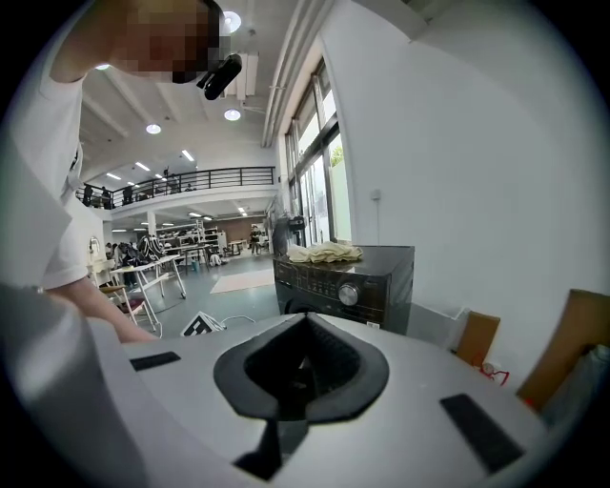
Give me the direct distance from the spot seen at (324,252) to pixel (365,269).
=> 0.18 m.
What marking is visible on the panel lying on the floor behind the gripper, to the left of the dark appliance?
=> A black-and-white pattern
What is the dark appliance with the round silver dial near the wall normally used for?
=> Washing clothes
How much distance separates the camera from the spot seen at (324,252)?
=> 0.56 m.
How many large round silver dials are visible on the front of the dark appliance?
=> There is one large round silver dial.
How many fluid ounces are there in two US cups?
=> There are 16 US fluid ounces in two US cups.
Range to pixel (406,140)?
=> 0.77 m.
How far does the washing machine seen at (349,276) lie from the point of view of this shot?
=> 0.41 m.
